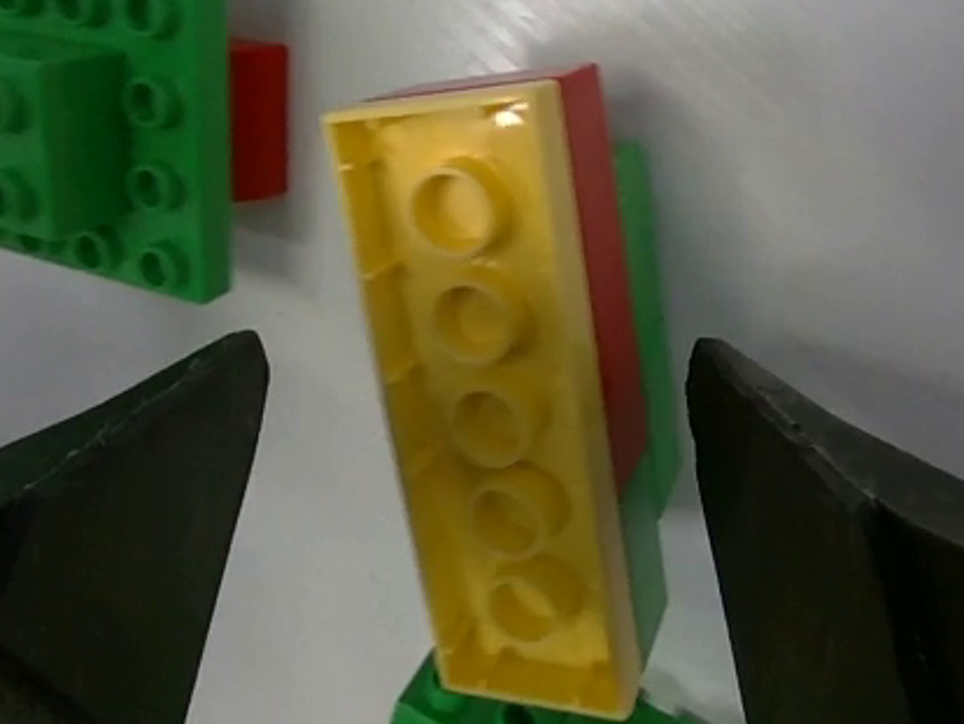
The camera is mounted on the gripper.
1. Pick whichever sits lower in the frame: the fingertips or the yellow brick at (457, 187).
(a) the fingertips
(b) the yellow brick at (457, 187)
(a) the fingertips
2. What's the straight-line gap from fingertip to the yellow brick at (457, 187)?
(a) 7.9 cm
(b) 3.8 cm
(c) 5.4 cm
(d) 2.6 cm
(b) 3.8 cm
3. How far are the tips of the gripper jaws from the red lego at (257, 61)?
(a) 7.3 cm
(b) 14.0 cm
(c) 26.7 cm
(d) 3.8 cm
(a) 7.3 cm
